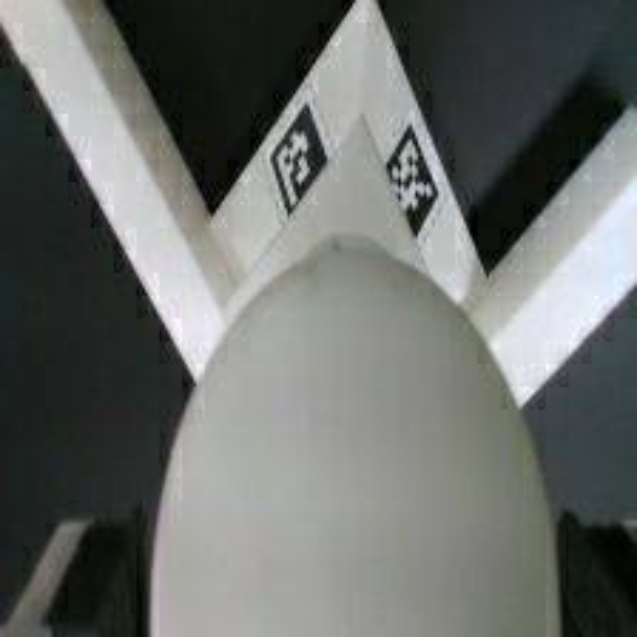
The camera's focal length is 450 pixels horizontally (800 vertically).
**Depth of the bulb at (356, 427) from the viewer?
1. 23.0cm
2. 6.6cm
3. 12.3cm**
2.

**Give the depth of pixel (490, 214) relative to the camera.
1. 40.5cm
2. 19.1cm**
2.

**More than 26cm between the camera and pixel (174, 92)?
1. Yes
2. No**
2.

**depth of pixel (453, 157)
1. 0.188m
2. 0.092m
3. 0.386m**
1.

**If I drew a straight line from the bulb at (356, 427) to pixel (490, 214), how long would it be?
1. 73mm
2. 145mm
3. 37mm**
2.

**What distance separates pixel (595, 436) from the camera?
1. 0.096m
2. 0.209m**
2.

